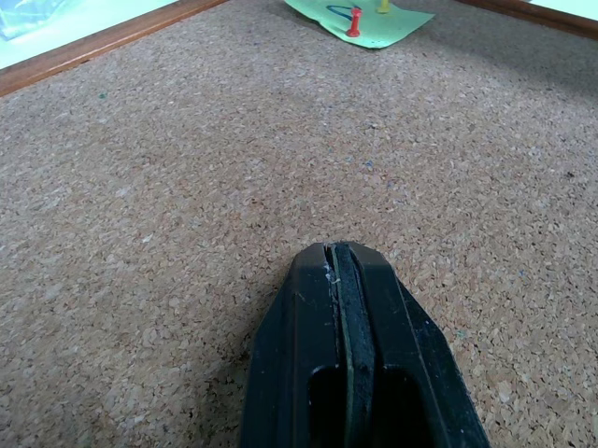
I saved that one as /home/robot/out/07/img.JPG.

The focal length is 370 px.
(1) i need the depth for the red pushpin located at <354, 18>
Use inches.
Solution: It's 7.6 inches away.
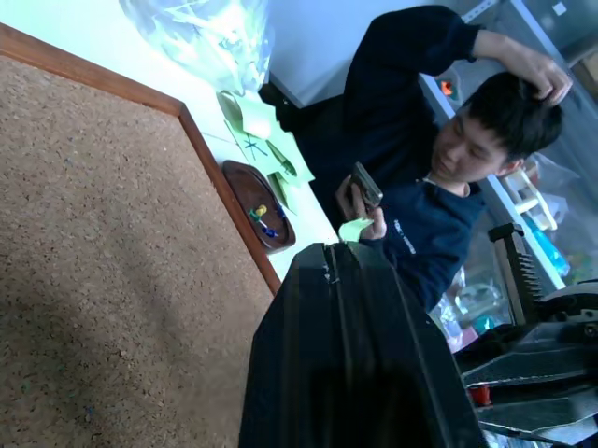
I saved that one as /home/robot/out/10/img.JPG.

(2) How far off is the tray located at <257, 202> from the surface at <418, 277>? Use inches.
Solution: Just about 23.0 inches.
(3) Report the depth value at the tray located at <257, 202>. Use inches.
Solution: 13.7 inches from the camera.
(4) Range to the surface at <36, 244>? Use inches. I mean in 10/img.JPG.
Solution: Roughly 5.1 inches.
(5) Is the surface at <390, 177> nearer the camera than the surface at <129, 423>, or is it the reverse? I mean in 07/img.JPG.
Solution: Closer: the surface at <129, 423>
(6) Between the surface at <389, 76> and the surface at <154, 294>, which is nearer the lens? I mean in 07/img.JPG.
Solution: The closer one is the surface at <154, 294>.
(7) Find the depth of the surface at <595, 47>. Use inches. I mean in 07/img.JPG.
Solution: Depth: 7.3 inches.
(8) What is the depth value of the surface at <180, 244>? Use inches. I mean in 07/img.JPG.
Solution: Looks like 4.4 inches.
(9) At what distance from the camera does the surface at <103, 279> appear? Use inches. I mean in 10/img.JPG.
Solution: I'd say 5.8 inches.
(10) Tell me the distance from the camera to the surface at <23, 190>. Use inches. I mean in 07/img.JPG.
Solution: About 5.0 inches from the camera.
